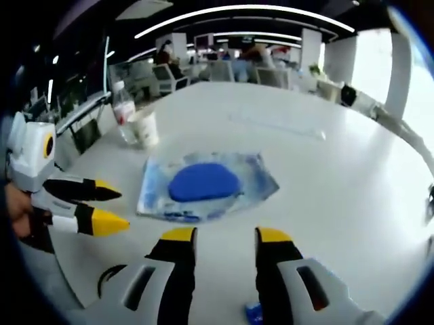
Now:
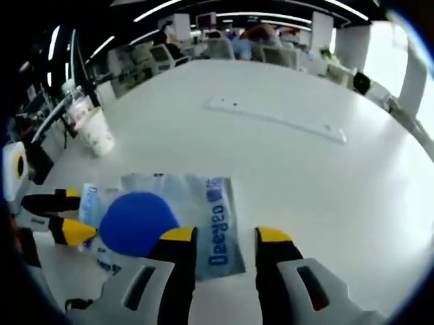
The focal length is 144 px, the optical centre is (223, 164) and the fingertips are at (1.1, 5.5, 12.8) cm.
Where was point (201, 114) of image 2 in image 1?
[221, 122]
